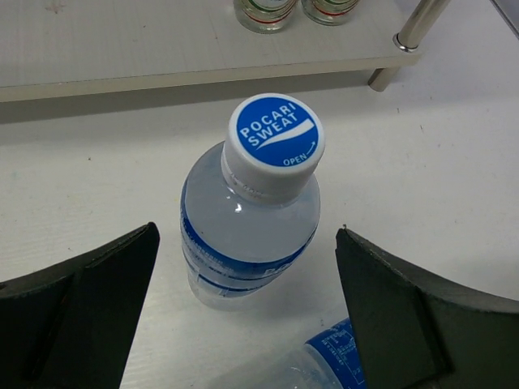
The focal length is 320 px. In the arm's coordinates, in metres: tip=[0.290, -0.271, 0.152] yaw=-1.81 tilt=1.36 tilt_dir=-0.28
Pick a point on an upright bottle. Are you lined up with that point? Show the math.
Upright bottle: at (251, 203)
Spot straight below the gripper: (245, 234)
Gap right in the picture ≈ -0.006 m
Gap up in the picture ≈ -0.006 m (as if seen from straight overhead; perspective puts the point's pixel above the landing spot)
Picture right, in the arm's axes = (cos(yaw), sin(yaw)) = (cos(-1.81), sin(-1.81)) = (-0.237, -0.972)
Picture up, in the arm's axes = (-sin(yaw), cos(yaw)) = (0.972, -0.237)
Move = gap right × picture right + gap up × picture up = -0.006 × (-0.237, -0.972) + (-0.006) × (0.972, -0.237) = (-0.004, 0.007) m
New position = tip + move = (0.290, -0.271) + (-0.004, 0.007) = (0.286, -0.264) m
Length of the move = √((-0.004)² + 0.007²) = 0.008 m
Lined up (within 0.02 m)? 0.008 < 0.02, so yes
